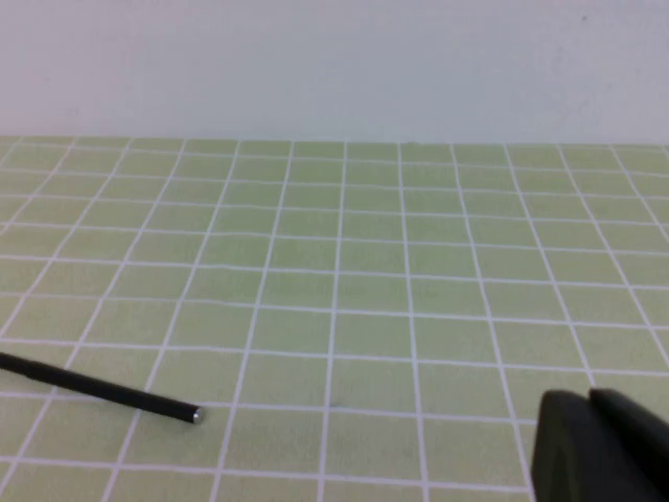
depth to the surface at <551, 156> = 21.2 in
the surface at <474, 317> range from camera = 15.0 in
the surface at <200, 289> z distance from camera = 15.2 in
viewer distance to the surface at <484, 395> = 13.1 in
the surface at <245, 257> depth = 16.3 in
